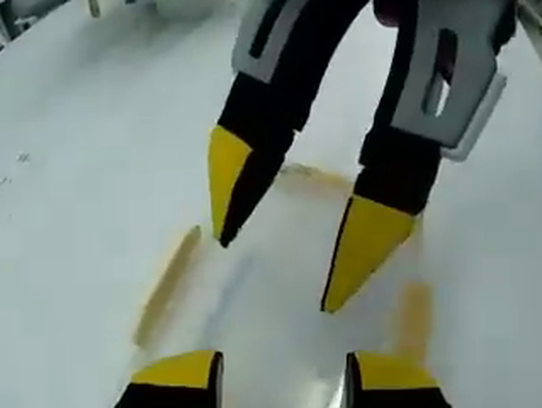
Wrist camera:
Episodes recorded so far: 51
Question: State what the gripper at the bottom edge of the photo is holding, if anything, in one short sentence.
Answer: The gripper at the bottom edge doesn't appear to be holding anything.

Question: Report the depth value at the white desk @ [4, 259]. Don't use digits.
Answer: two hundred seventy millimetres

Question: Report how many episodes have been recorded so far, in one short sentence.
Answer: So far, 51 episodes have been recorded.

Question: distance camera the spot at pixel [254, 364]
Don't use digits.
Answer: two hundred one millimetres

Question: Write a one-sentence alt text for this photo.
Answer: Black and grey gripper fingers with yellow tips reach over a white surface marked with yellowish strips.

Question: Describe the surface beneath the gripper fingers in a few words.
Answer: A smooth white surface with yellowish strips

